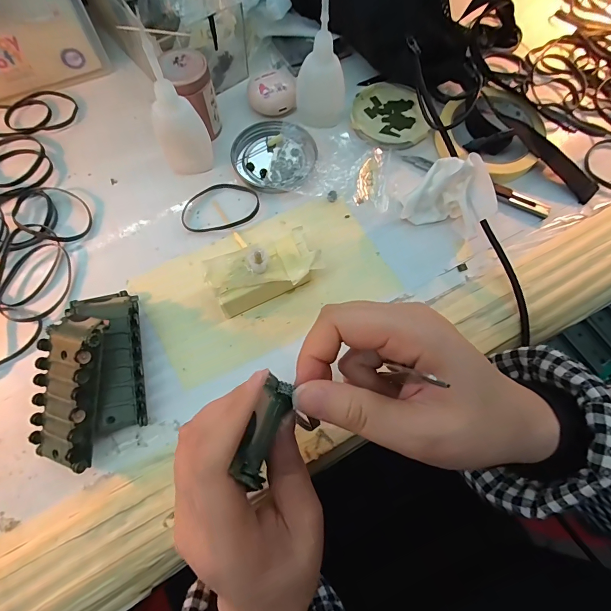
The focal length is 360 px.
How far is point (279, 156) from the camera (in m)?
0.335
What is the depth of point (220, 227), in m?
0.322
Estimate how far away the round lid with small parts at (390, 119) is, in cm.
36.1
